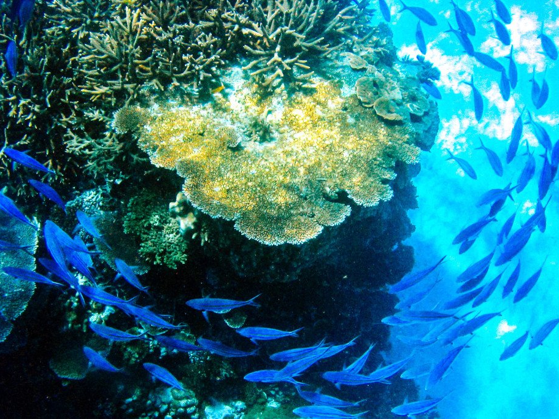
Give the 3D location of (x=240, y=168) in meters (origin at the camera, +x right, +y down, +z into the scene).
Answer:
(-0.43, -0.45, 3.62)

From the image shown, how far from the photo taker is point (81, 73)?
413cm

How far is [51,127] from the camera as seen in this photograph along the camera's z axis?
13.2ft

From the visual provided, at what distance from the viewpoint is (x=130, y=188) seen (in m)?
4.03

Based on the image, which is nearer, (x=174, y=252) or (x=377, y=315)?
(x=174, y=252)

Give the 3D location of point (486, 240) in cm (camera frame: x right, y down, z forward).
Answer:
(655, 97, 1053)

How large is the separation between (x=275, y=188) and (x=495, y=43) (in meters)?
13.0

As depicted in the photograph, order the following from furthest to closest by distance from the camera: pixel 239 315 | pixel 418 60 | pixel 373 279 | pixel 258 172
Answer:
pixel 418 60 > pixel 373 279 > pixel 239 315 > pixel 258 172

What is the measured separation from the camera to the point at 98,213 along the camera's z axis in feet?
13.7

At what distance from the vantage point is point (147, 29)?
402 centimetres

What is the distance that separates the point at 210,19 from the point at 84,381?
5054 mm

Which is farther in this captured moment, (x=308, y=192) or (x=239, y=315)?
(x=239, y=315)

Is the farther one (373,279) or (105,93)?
(373,279)

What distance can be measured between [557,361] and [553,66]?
377 inches

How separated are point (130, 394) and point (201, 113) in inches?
152

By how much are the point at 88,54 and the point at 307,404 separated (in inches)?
243

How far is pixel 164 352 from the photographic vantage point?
4.57 meters

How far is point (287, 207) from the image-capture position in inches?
138

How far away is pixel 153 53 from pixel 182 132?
1.17 metres

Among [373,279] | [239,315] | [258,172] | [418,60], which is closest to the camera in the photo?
[258,172]

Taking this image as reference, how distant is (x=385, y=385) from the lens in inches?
299

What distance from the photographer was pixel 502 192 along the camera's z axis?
549cm

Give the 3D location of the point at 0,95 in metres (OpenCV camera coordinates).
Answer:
(-3.36, -1.38, 3.90)
